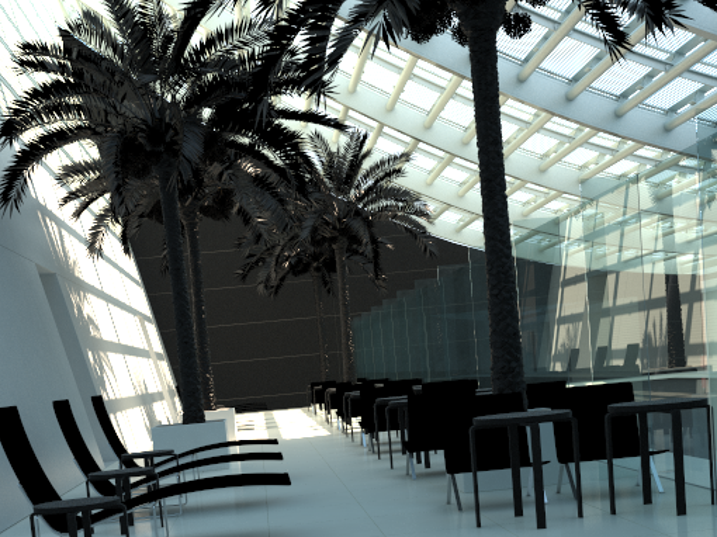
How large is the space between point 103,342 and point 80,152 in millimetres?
11309

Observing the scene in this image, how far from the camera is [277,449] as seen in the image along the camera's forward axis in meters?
19.7

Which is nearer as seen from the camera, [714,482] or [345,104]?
[714,482]

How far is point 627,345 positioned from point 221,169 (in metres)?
11.7

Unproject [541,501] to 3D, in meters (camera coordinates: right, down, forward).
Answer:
(1.25, 1.57, 8.26)

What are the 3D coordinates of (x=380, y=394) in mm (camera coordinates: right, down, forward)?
(312, 1774, 17469)

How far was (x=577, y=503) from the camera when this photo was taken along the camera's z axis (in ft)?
30.9

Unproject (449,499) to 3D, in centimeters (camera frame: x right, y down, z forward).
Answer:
(76, 191, 1014)

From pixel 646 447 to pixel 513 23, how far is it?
4801 millimetres

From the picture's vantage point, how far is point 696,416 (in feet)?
32.5

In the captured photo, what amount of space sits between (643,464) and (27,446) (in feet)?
15.2

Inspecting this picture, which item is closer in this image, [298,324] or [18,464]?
[18,464]

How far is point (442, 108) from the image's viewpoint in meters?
27.7

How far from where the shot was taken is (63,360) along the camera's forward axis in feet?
59.8

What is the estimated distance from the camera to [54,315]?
2063cm

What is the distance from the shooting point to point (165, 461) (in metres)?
13.8

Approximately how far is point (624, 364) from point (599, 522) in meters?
2.94

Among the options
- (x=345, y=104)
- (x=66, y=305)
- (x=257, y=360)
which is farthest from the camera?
(x=257, y=360)

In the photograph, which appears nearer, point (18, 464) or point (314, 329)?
point (18, 464)

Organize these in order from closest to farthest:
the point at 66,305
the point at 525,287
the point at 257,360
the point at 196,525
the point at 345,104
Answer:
1. the point at 196,525
2. the point at 525,287
3. the point at 66,305
4. the point at 345,104
5. the point at 257,360

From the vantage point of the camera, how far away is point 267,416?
3549cm

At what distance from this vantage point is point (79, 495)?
14.1 metres

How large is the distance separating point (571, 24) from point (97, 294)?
11413 mm
